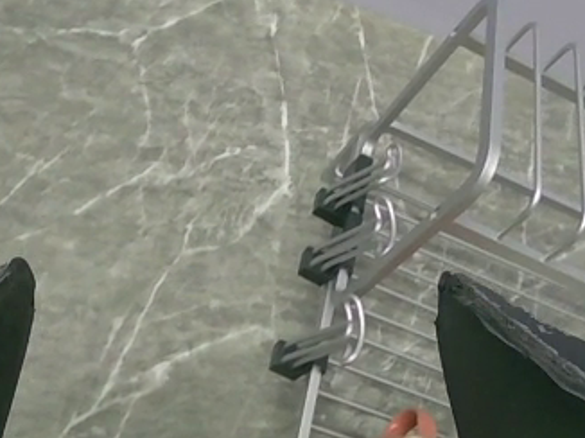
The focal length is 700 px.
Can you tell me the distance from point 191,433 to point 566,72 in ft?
2.011

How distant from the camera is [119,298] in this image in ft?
1.588

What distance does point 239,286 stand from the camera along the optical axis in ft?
1.729

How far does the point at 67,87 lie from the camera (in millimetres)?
554

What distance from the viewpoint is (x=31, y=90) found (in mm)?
539

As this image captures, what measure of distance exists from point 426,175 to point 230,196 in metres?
0.203

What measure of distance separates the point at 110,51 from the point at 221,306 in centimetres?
24.3

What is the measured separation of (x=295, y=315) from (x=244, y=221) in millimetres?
84

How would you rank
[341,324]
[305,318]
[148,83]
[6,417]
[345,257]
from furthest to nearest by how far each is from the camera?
[148,83] > [305,318] > [345,257] > [341,324] > [6,417]

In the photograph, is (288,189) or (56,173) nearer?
(56,173)

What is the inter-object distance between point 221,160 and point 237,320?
13.9 cm

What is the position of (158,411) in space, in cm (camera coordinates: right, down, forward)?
(-8.8, 12.6, 45.7)

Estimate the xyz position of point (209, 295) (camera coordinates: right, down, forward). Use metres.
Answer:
(-0.061, 0.055, 0.513)

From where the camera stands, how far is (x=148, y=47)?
60.8 centimetres

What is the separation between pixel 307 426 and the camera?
0.421m

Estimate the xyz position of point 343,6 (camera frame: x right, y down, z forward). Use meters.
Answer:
(0.054, -0.226, 0.744)

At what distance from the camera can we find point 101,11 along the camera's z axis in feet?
1.992

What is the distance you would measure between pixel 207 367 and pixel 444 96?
0.402 meters

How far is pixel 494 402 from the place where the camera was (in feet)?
0.376

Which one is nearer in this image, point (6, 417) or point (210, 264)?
point (6, 417)

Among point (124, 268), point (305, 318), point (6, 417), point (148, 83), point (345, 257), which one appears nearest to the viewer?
point (6, 417)

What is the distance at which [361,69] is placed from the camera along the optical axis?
0.705m

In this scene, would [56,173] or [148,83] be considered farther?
[148,83]
